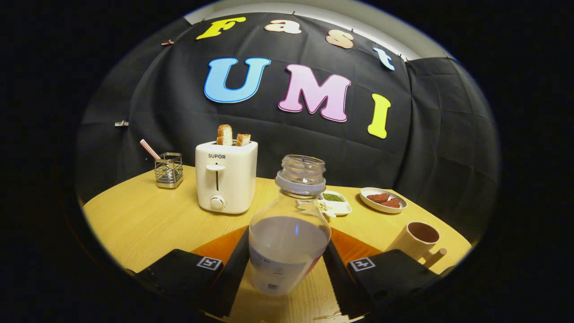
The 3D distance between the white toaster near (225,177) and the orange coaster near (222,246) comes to 17 centimetres.
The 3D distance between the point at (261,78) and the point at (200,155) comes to 53 centimetres.
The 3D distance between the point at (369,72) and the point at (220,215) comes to 107 centimetres.
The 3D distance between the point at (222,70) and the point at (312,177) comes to 73 centimetres.
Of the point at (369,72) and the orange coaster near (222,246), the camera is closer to the orange coaster near (222,246).
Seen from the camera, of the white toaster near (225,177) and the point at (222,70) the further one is the point at (222,70).
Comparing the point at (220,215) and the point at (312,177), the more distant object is the point at (220,215).
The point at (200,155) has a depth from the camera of 23 centimetres.
